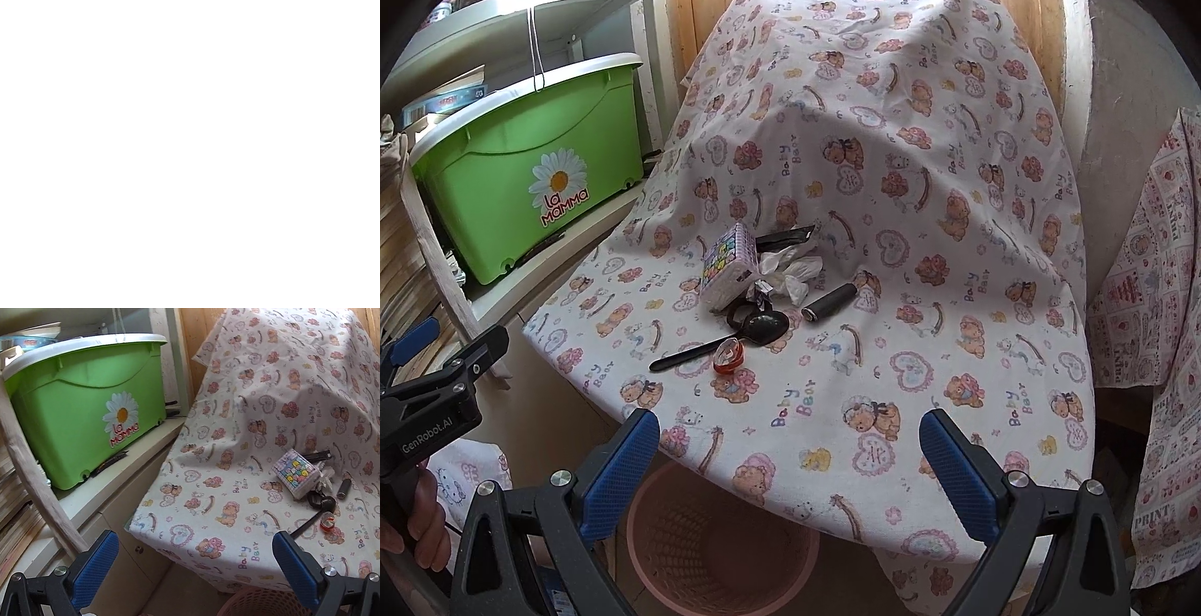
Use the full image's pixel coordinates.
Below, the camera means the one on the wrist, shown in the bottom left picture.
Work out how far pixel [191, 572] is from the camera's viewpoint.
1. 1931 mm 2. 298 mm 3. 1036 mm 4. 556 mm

4.

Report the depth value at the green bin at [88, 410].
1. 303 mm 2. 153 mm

1.

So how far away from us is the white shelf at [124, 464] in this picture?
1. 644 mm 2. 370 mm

2.

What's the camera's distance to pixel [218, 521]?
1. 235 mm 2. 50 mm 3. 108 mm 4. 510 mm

1.

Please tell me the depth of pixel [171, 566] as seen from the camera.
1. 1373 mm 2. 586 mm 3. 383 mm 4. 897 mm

2.

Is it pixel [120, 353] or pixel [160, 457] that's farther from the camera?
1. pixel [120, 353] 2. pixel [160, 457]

2.

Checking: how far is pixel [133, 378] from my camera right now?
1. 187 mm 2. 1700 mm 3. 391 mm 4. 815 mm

3.

